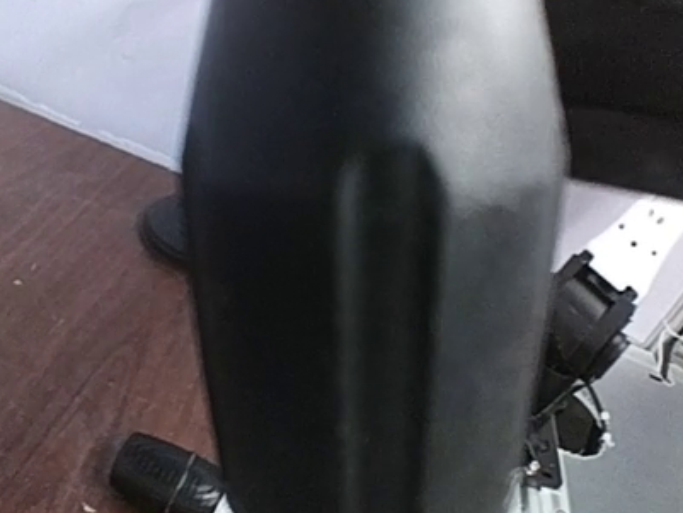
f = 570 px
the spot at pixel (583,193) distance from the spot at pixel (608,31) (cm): 55.2
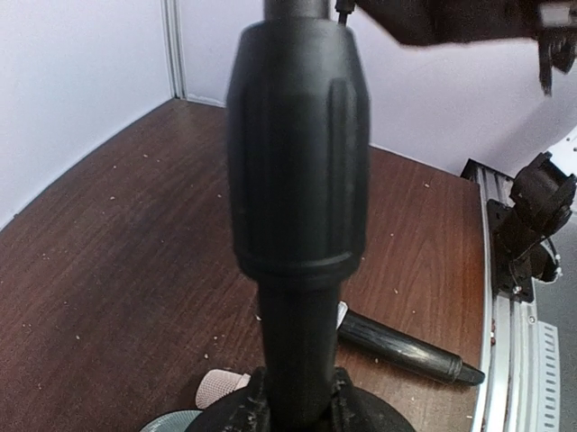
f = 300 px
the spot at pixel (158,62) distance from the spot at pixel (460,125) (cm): 67.6
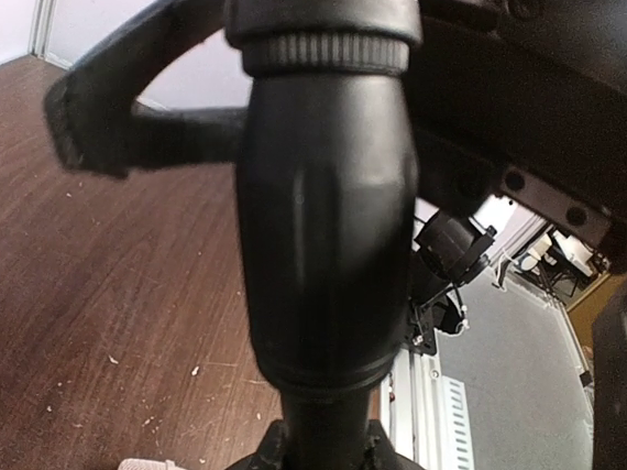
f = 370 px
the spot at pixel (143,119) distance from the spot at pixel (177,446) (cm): 25.3
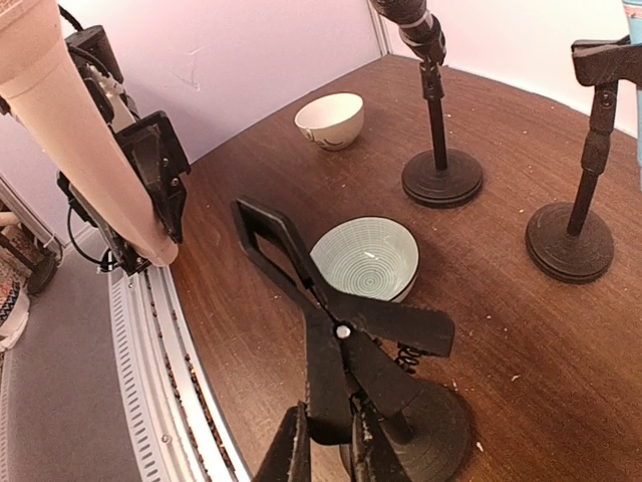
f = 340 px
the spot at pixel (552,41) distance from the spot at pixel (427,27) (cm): 39.5
